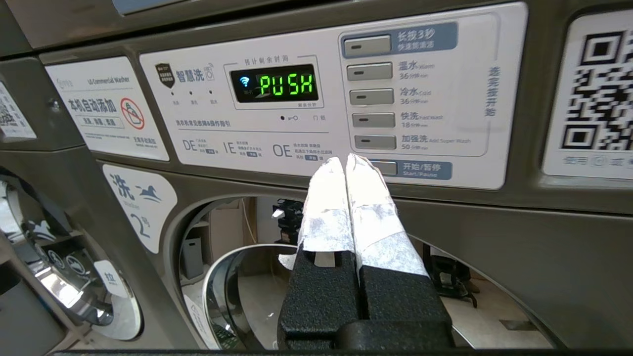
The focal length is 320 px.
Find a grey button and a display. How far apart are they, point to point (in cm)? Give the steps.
Grey button: at (368, 46), depth ≈ 20.2 cm
Display: at (278, 83), depth ≈ 24.7 cm
Gap across the image ≈ 6.4 cm
Depth gap = 24.7 − 20.2 = 4.5 cm
Total distance = √(gap across the image² + depth gap²) = √(6.4² + 4.5²) = 7.8 cm
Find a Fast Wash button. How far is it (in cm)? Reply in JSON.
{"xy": [97, 87], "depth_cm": 34.4}
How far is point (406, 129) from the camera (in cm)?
22.1
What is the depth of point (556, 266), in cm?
23.2
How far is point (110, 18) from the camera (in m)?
0.283
